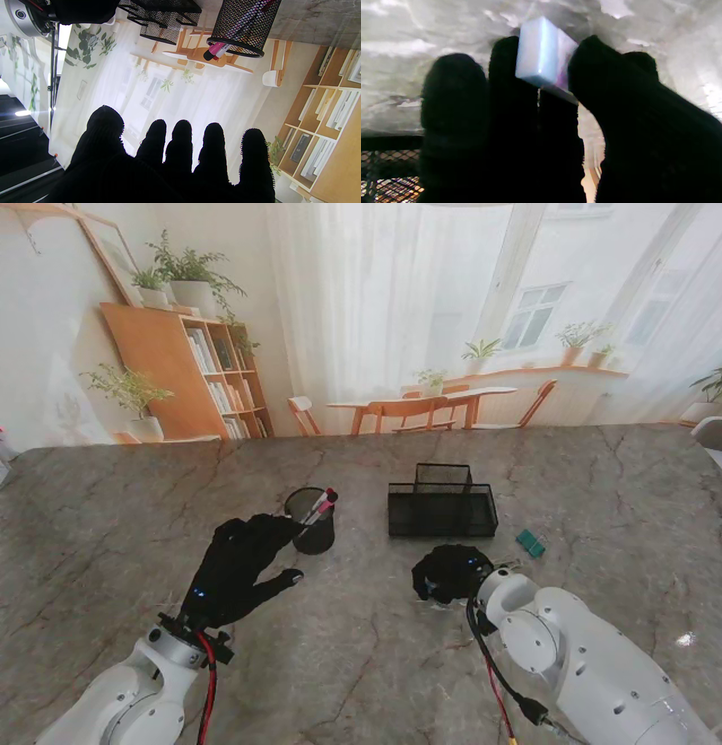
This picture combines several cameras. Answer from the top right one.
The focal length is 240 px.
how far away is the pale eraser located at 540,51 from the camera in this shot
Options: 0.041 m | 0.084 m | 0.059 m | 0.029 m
0.084 m

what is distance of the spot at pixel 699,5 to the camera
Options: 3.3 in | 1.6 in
3.3 in

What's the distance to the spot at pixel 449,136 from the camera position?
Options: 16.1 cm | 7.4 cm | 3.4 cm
7.4 cm

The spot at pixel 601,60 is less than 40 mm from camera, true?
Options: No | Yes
No

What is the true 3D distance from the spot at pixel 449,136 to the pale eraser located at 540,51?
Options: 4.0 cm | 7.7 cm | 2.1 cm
4.0 cm

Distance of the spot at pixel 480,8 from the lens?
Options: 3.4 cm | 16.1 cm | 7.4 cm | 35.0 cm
7.4 cm

